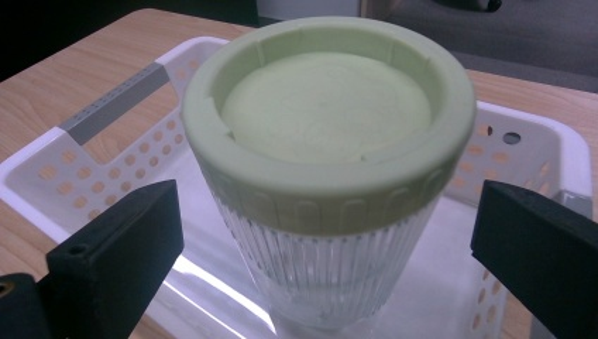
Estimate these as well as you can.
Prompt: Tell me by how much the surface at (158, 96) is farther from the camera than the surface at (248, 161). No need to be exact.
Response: ~0.26m.

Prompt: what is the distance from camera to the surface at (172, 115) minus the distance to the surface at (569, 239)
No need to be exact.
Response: ~0.18m.

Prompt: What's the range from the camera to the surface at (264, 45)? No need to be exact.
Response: ~0.11m.

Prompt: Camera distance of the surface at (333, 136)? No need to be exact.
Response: ~0.08m.

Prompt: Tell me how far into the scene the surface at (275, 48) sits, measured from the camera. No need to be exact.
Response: ~0.11m.

